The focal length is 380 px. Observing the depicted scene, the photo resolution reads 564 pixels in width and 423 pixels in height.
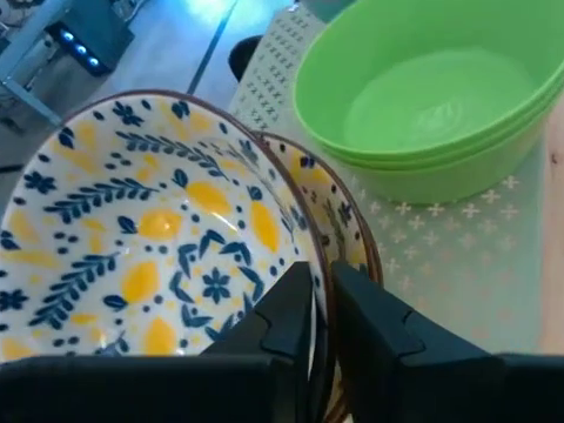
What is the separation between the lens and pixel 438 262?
0.564ft

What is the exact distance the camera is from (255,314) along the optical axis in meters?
0.073

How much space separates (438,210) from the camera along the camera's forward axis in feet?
0.605

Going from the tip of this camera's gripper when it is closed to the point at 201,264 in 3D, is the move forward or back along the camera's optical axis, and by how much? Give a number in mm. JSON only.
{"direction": "forward", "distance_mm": 46}

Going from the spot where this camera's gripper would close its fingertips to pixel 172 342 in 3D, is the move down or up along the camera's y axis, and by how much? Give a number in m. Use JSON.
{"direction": "down", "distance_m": 0.033}

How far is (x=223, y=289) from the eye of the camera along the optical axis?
0.148m

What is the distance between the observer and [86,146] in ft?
0.486

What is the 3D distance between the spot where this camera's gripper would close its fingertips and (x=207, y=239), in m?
0.062

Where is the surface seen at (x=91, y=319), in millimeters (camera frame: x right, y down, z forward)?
(-80, 45, 158)

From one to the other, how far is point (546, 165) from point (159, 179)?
0.309 metres

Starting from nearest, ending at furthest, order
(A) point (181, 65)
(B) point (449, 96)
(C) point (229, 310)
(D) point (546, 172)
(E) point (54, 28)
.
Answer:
(C) point (229, 310) < (B) point (449, 96) < (D) point (546, 172) < (A) point (181, 65) < (E) point (54, 28)

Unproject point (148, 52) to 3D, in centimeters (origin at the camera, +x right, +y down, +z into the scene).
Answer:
(-103.2, -123.2, 295.5)

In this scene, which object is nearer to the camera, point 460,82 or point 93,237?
point 93,237

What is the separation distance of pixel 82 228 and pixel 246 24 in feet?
8.540

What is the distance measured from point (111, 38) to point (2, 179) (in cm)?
138.7

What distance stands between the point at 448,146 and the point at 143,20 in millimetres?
3864

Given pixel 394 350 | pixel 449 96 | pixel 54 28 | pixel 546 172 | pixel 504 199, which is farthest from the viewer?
pixel 54 28

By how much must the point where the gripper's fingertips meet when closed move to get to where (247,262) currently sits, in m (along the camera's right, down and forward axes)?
(-0.024, -0.001, 0.033)

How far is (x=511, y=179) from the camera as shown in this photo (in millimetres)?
176

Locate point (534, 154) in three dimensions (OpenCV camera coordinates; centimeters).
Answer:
(11.9, -2.7, 17.7)

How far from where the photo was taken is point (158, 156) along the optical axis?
147 millimetres

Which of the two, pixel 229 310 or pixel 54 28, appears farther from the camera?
pixel 54 28

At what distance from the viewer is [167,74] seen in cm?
259.0

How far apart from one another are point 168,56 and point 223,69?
713 millimetres

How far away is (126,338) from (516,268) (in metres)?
0.165

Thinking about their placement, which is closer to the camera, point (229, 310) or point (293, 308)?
point (293, 308)

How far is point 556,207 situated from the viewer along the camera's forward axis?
0.288m
